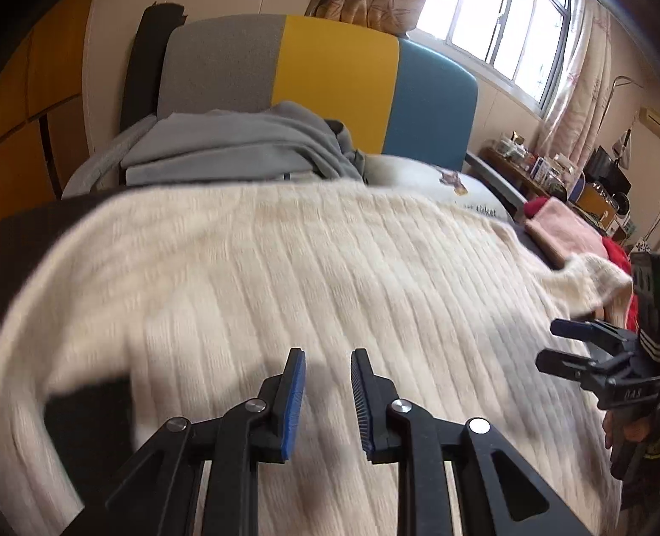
Estimate depth: the spot at (325, 279).
A. 3.4 in
B. 7.3 in
C. 15.7 in
D. 1.6 in
B
Estimate depth: the spot at (523, 356).
A. 29.4 in
B. 14.4 in
C. 3.4 in
D. 7.0 in
D
Estimate depth: the spot at (444, 216).
A. 18.4 in
B. 5.0 in
C. 12.0 in
D. 7.8 in
C
Estimate depth: the spot at (449, 300).
A. 16.1 in
B. 32.7 in
C. 7.9 in
D. 3.9 in
C
Estimate depth: the spot at (343, 437).
A. 10.5 in
B. 16.3 in
C. 4.4 in
D. 6.8 in
C
Estimate depth: the spot at (309, 98).
A. 51.1 in
B. 25.8 in
B
